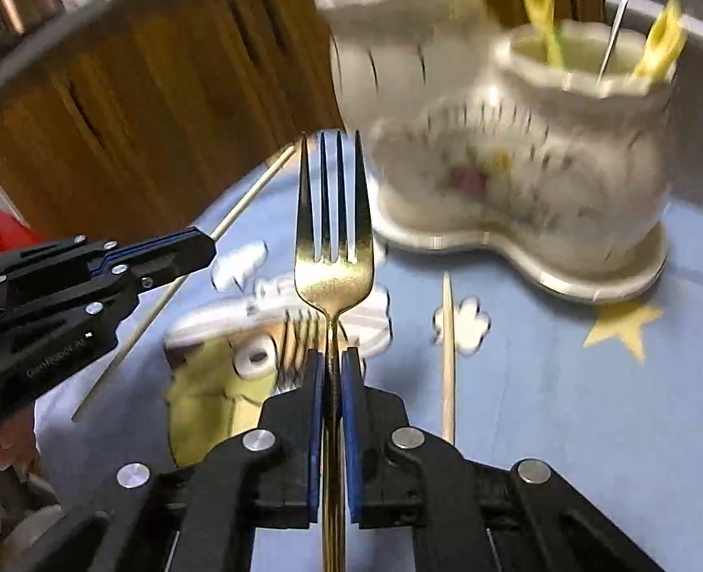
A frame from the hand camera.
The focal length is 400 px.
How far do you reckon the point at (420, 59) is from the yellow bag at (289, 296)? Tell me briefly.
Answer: The camera can't see the yellow bag from here.
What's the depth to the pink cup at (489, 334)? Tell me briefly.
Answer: This image doesn't seem to have a pink cup in it.
